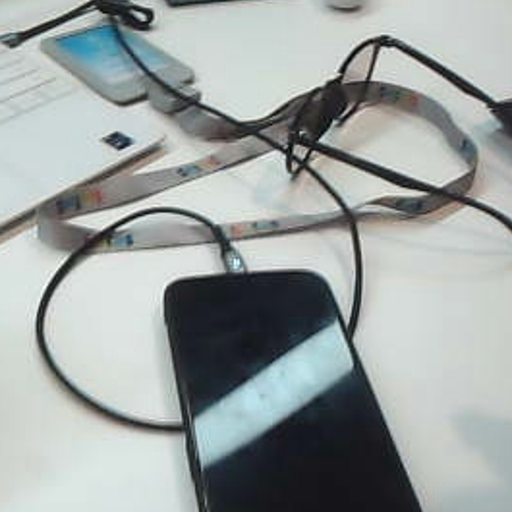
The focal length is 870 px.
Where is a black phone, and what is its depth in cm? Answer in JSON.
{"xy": [308, 501], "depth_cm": 32.6}
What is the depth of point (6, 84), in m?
0.578
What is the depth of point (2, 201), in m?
0.479
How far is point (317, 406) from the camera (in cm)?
36.1
